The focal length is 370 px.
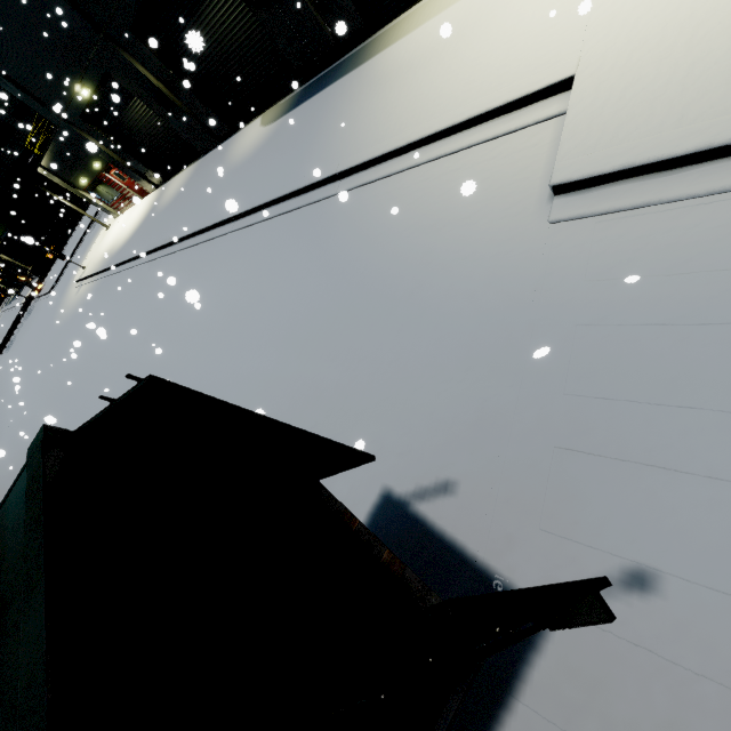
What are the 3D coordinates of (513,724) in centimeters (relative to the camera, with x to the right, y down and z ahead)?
(127, 307, 313)

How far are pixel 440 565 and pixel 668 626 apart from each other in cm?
193

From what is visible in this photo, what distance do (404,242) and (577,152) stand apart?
108 inches

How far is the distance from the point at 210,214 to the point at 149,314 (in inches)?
178

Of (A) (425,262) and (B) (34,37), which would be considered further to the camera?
(B) (34,37)

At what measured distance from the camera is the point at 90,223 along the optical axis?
38531 millimetres

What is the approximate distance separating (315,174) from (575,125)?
4384mm

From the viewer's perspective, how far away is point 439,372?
16.3 ft

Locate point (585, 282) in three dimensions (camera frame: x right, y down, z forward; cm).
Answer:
(254, -96, 423)

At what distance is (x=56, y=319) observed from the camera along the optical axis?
2809cm

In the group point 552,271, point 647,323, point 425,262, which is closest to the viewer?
point 647,323

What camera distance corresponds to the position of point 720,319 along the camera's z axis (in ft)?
11.0

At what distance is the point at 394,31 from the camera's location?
9711 mm

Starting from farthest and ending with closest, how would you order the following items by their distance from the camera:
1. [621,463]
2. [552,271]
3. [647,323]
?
[552,271] → [647,323] → [621,463]

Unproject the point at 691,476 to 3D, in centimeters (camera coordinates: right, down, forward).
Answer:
(273, 93, 305)

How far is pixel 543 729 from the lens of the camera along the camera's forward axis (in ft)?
9.87

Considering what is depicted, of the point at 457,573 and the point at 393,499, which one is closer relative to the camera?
the point at 457,573

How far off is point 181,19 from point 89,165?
17.2m

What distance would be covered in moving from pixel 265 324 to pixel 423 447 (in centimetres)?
516

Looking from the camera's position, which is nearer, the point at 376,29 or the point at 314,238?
the point at 314,238

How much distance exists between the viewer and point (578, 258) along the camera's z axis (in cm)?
440

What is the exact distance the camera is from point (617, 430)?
3.50m

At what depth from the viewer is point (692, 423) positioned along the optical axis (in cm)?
318
